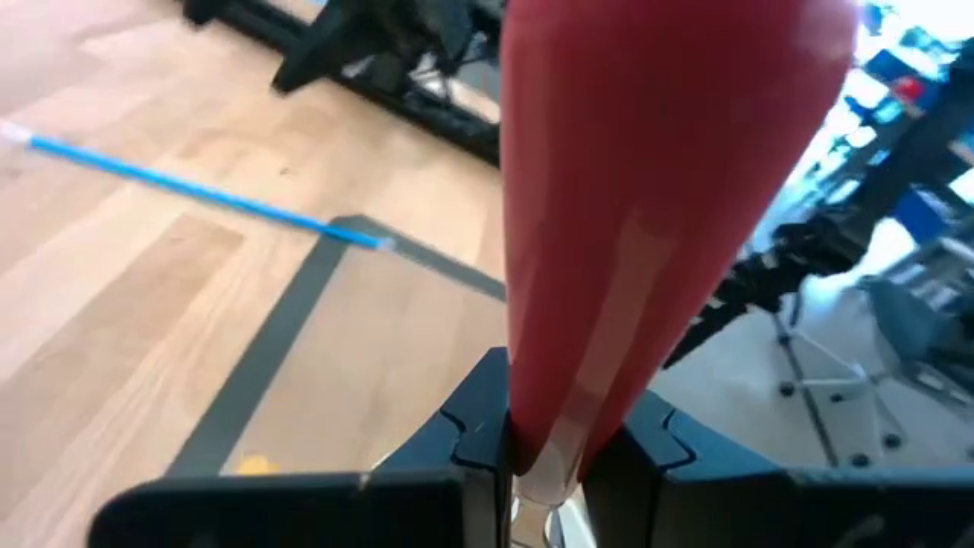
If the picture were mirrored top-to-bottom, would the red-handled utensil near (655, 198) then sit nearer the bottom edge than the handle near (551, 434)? Yes.
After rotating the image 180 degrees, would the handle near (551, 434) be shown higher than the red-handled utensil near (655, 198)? Yes.
